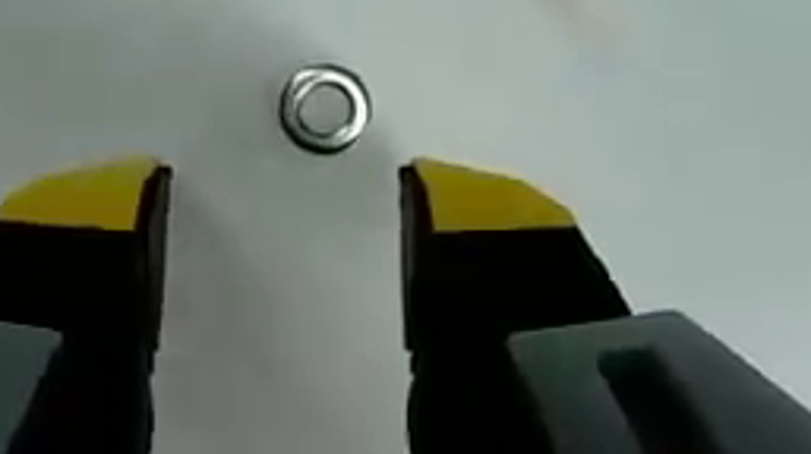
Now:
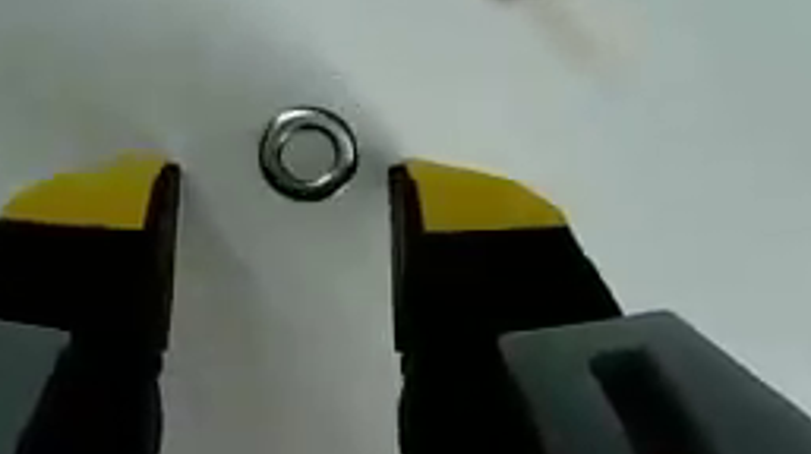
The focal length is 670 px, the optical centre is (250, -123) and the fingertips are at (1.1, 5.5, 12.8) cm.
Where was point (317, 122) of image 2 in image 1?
[335, 80]
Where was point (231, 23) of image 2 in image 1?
[241, 2]
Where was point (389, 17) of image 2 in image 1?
out of view
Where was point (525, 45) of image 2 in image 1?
[525, 14]
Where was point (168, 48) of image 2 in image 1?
[181, 26]
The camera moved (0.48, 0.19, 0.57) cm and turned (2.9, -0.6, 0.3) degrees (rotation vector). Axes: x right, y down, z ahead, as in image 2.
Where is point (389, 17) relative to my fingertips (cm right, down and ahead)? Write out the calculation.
Match in image 1: out of view, so can't triangulate
Depth: about 13.6 cm
Right of the camera = (x - centre x) * depth / focal length = (389 - 250) * 13.6 / 670 = 2.8 cm
Down from the camera = (y - centre y) * depth / focal length = (17 - (-123)) * 13.6 / 670 = 2.8 cm
From the fingertips = (right, down, depth) - fingertips = (2.8, 2.8, 13.6) - (1.1, 5.5, 12.8) = (1.7, -2.7, 0.8) cm
Is that point where the fingertips would close? no
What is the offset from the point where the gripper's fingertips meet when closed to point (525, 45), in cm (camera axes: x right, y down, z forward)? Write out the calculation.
Match in image 1: (525, 14)
Lens distortion: large, but it mostly cancels out here
Corrected for the turn = (525, 14) rotated by (-2.9, 0.6, -0.3) degrees = (537, 49)
Parallax in x = 537 - 525 = 12 px
Pixels from centre = 537 - 250 = 287 px
Depth = (focal length * move right - pixels from centre * move ahead) / parallax = (670 * 0.48 - 287 * 0.57) / 12 = (321.6 - 163.59) / 12 = 158.01 / 12 = 13.2 cm
Right of the camera: about 5.9 cm
Down from the camera: about 3.6 cm
From the fingertips = (right, down, depth) - fingertips = (5.9, 3.6, 13.2) - (1.1, 5.5, 12.8) = (4.8, -1.9, 0.4) cm
Is that point where the fingertips would close? no
